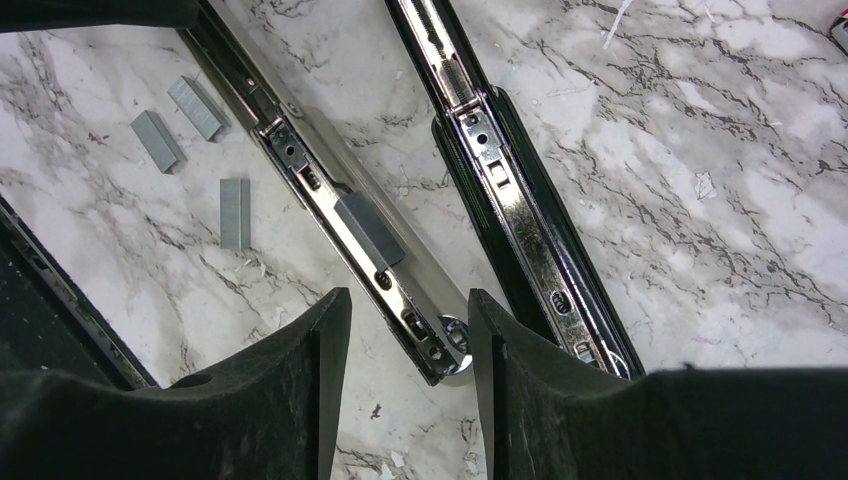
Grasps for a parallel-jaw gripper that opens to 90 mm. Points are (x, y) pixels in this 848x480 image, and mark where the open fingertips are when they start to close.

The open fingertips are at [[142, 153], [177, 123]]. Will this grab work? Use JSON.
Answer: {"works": true}

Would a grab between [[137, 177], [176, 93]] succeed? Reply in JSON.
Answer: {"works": false, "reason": "blocked"}

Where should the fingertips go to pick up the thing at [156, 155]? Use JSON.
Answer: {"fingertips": [[134, 115], [190, 173]]}

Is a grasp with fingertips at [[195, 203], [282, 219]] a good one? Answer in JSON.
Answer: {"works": true}

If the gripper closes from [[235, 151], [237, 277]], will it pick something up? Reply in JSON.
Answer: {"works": true}

